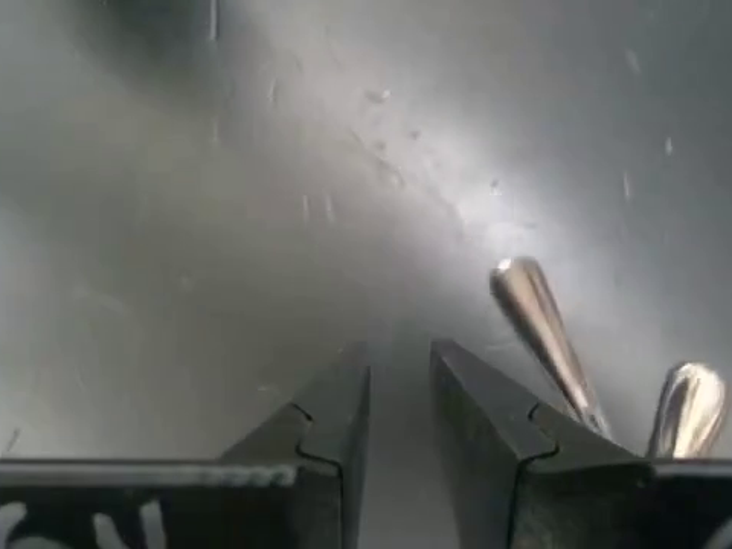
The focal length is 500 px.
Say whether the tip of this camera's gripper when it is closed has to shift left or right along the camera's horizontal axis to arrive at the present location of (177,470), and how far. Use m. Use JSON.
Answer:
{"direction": "left", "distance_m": 0.021}

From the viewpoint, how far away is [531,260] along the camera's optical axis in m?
0.16

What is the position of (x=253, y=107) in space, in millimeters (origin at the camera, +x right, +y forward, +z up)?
(-45, 194, 66)

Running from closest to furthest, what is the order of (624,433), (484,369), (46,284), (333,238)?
(484,369) → (624,433) → (333,238) → (46,284)

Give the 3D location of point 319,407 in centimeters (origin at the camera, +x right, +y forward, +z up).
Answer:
(-0.7, 7.3, -2.0)

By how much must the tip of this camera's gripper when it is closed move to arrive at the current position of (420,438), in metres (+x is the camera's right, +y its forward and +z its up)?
(0.011, 0.054, -0.035)

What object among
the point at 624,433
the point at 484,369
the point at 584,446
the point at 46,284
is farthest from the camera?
the point at 46,284

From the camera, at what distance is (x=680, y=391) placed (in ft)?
0.49

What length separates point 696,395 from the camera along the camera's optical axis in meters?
0.15

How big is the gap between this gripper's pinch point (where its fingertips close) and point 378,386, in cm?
6.2

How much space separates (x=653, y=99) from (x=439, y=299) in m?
0.10

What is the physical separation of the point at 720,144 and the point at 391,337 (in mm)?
122

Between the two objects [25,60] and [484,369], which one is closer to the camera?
[484,369]

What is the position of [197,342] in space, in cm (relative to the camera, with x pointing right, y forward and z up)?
(-6.4, 18.4, -2.6)

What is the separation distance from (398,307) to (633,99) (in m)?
0.10

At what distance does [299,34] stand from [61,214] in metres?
0.12

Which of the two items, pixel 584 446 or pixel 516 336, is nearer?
pixel 584 446

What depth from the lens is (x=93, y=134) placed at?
0.681 ft

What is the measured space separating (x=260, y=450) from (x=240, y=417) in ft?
0.41

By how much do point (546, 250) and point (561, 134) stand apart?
0.132 ft

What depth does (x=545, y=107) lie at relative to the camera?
0.562ft

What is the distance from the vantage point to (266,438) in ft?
0.21

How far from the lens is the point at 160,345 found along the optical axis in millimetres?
187

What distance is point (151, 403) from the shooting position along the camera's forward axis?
0.604 ft

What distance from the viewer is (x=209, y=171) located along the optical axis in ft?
0.64

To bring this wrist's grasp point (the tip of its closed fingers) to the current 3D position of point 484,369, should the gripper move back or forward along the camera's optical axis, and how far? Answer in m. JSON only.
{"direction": "back", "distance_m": 0.022}
